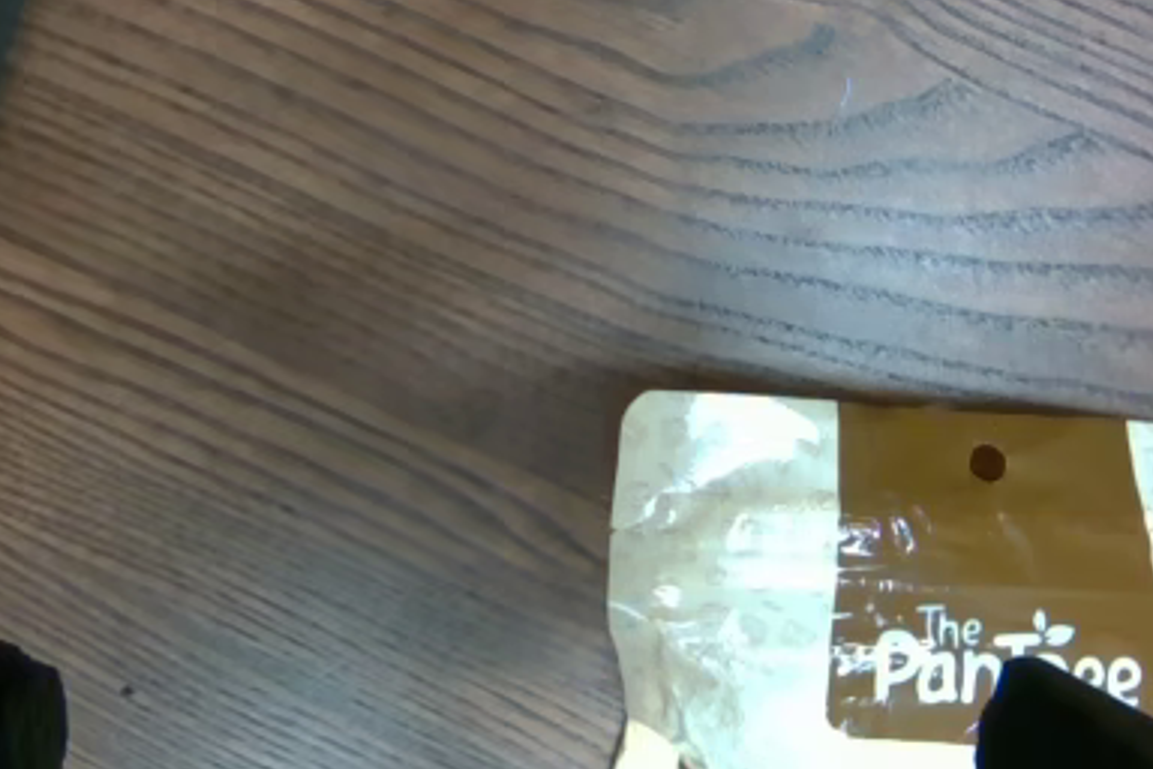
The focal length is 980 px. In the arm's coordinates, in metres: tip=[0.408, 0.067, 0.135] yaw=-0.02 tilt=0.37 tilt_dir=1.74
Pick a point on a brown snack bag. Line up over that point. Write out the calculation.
Brown snack bag: pixel (869, 548)
Where the gripper would land: (546, 442)
Gap right in the picture ≈ 0.064 m
Gap up in the picture ≈ -0.011 m
Picture right, in the arm's axes = (cos(yaw), sin(yaw)) = (cos(-0.02), sin(-0.02)) = (1.000, -0.020)
Picture up, in the arm's axes = (-sin(yaw), cos(yaw)) = (0.020, 1.000)
Move = gap right · picture right + gap up · picture up = 0.064 · (1.000, -0.020) + (-0.011) · (0.020, 1.000) = (0.064, -0.012) m
Target = tip + move = (0.408, 0.067) + (0.064, -0.012) = (0.472, 0.055) m
Length of the move = √(0.064² + (-0.012)²) = 0.065 m
Lined up already (within 0.02 m)? 0.065 ≥ 0.02, so no
